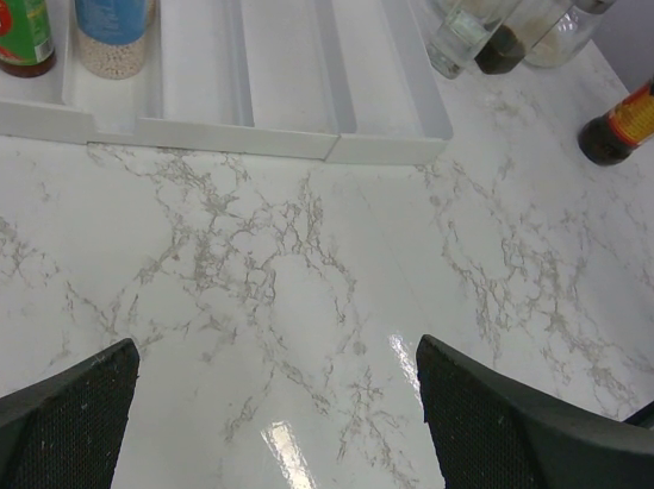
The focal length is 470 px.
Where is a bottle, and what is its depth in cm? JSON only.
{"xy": [14, 23], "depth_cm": 35.9}
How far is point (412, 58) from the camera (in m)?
0.54
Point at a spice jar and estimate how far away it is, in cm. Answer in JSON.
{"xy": [112, 25], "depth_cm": 37.9}
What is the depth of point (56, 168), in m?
0.39
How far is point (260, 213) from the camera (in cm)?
43.2
